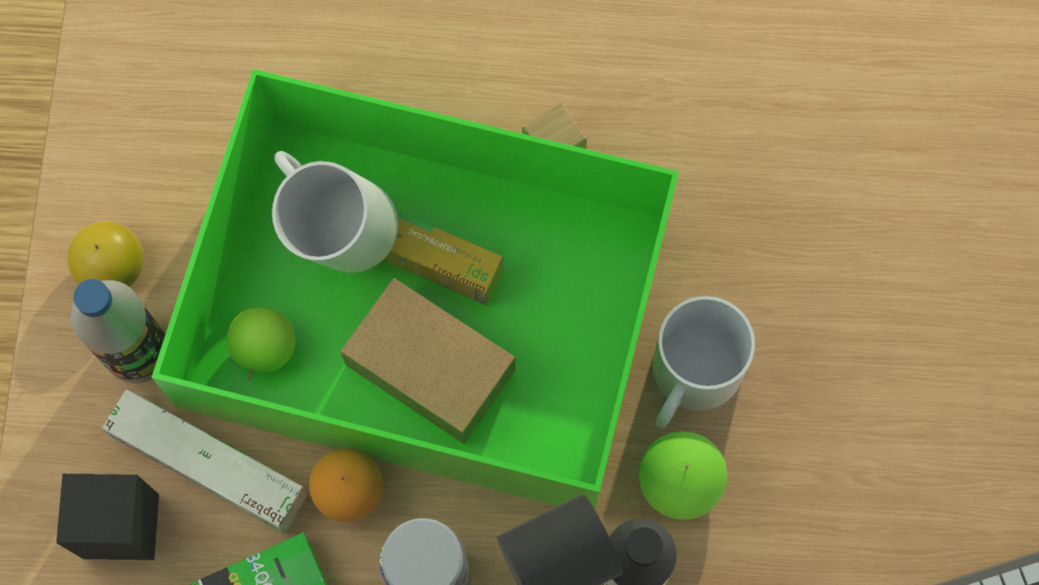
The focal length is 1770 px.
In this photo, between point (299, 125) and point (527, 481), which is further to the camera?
point (299, 125)

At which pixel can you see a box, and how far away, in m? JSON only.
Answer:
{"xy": [205, 461], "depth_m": 1.599}

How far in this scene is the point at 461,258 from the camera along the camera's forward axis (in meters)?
1.646

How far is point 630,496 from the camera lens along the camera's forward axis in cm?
163.0

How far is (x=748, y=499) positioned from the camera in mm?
1629

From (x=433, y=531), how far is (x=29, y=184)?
1263 mm

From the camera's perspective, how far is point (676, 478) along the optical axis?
5.127 ft

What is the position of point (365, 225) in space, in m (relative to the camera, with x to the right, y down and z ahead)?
(-0.134, -0.058, 1.549)

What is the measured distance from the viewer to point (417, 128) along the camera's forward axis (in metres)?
1.647

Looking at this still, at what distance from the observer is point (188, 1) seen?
1775mm

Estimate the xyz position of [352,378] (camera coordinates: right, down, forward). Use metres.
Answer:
(-0.156, 0.080, 1.660)

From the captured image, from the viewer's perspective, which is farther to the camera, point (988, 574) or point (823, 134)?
point (823, 134)

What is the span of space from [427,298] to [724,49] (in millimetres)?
388

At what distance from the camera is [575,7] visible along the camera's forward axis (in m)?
1.771

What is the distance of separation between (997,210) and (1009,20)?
0.201m

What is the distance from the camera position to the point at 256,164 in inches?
67.22

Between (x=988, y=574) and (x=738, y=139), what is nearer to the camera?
(x=988, y=574)

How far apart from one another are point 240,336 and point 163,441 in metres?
0.117
